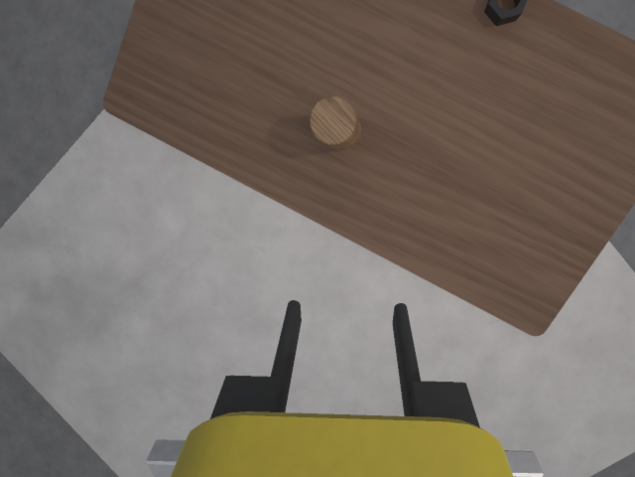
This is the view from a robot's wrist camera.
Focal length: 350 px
(1) What's nearer the camera in this picture, the nut seen at (502, 14) or the spot at (248, 20)? Answer in JSON.
Solution: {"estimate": "nut seen at (502, 14)"}
(2) If you measured from the camera, would the spot at (578, 348) or the cylinder seen at (335, 123) be closer? Answer in JSON.
Solution: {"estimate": "cylinder seen at (335, 123)"}
(3) Distance of the cylinder seen at (335, 123) relative to the nut seen at (502, 14)? I need it in cm. Answer in JSON.
Solution: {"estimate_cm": 23.0}
(4) I'd like the distance from the camera to the spot at (319, 111). I need it in cm. Answer in JSON.
Solution: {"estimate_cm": 37.2}
